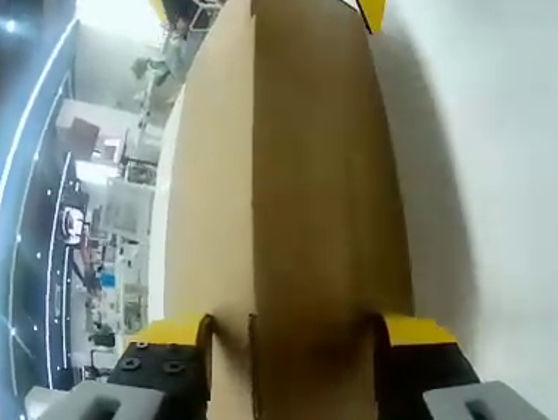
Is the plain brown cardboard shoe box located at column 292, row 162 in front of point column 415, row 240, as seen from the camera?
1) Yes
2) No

1)

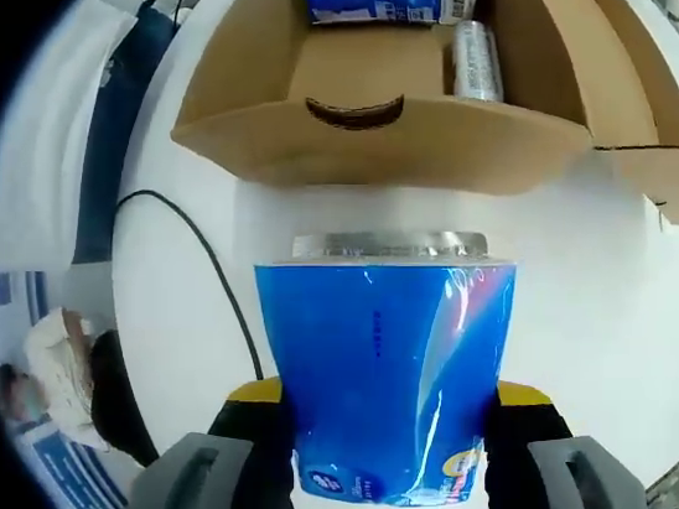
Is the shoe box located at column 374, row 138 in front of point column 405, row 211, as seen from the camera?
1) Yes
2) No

1)

